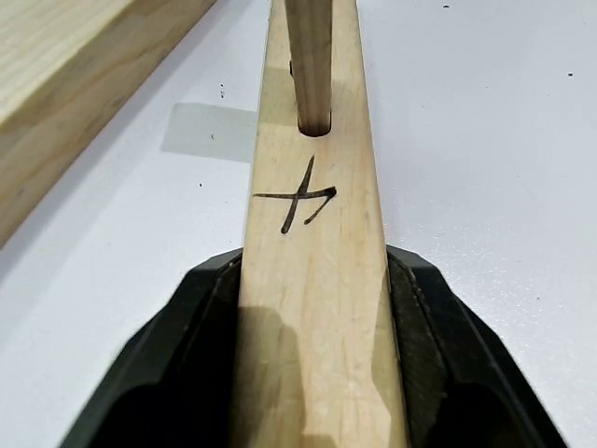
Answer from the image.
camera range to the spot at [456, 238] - 112 millimeters
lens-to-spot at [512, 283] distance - 105 millimeters
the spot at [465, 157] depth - 127 millimeters
